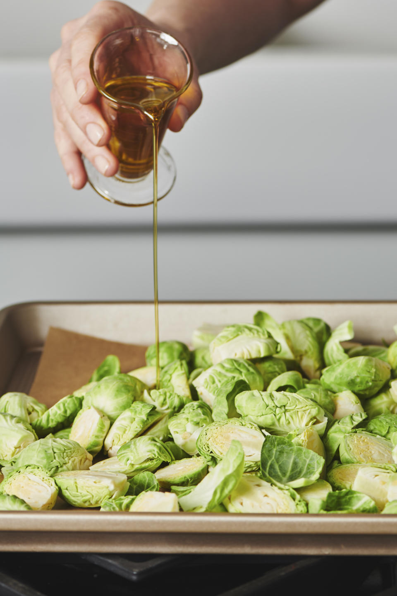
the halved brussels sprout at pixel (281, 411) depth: 47 cm
